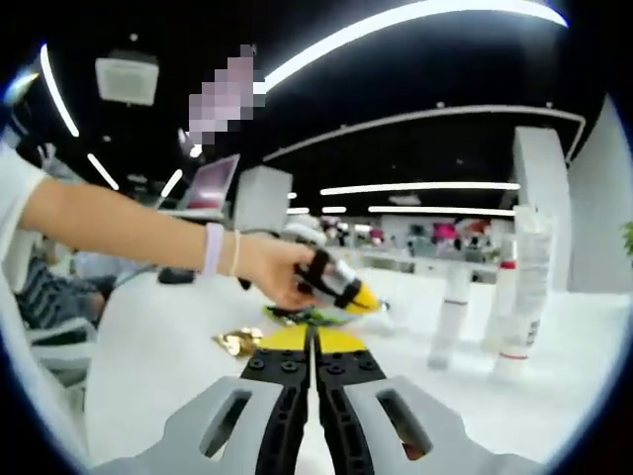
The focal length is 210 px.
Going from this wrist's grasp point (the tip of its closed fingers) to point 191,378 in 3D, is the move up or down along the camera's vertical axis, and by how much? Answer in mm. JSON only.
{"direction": "down", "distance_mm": 74}

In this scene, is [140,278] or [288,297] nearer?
[288,297]

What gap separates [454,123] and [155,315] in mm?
3402

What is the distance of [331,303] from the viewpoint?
29.6cm

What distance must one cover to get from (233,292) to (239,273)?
0.618 feet

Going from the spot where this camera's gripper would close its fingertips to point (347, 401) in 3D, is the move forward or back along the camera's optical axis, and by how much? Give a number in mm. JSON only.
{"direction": "back", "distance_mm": 79}

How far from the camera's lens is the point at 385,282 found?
703 millimetres

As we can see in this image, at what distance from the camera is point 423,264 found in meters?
2.122

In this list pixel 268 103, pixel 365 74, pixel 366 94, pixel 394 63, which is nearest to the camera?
pixel 394 63

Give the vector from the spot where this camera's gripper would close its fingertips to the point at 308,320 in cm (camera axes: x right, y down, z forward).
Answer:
(-2.2, 7.9, 19.3)

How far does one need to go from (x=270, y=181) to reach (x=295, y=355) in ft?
15.423

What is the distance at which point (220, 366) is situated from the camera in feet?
0.545

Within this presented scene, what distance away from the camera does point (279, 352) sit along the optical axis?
0.258 ft

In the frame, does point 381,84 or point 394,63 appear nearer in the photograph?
point 394,63

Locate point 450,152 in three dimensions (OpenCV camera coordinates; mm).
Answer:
(2362, -1457, 2898)

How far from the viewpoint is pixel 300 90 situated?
7.750ft

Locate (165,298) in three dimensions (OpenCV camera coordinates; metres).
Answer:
(-0.273, 0.113, 0.303)

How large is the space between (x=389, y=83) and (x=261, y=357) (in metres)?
2.823

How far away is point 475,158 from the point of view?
276.3 cm

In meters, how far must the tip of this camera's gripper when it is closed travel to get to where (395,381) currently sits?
0.074

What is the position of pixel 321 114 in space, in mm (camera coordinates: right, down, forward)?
(109, -1876, 2843)

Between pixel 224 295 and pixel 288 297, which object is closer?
pixel 288 297

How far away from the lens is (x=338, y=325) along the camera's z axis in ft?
1.049

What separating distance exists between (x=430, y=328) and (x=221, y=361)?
32.6 cm

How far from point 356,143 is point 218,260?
3764 millimetres

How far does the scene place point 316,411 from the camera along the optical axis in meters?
0.125

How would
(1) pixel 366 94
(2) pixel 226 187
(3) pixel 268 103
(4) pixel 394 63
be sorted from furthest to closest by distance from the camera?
(3) pixel 268 103
(1) pixel 366 94
(4) pixel 394 63
(2) pixel 226 187
